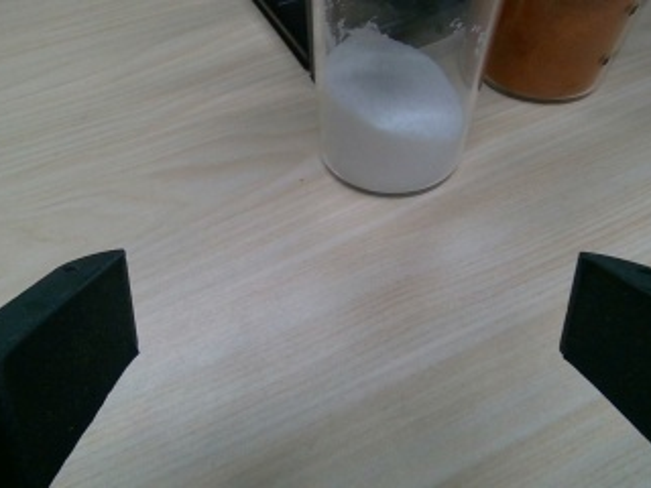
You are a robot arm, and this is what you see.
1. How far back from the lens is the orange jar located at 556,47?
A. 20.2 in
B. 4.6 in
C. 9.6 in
C.
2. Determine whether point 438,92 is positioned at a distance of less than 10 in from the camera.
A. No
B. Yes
B.
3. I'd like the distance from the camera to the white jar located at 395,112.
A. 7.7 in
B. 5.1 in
A.
